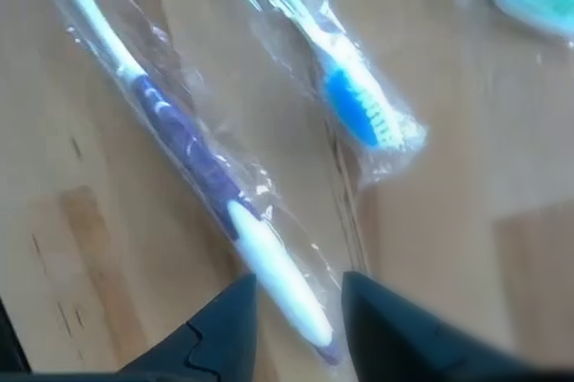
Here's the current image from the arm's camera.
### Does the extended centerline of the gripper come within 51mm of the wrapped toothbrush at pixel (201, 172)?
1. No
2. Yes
2

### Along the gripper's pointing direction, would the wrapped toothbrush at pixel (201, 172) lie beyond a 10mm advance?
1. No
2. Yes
2

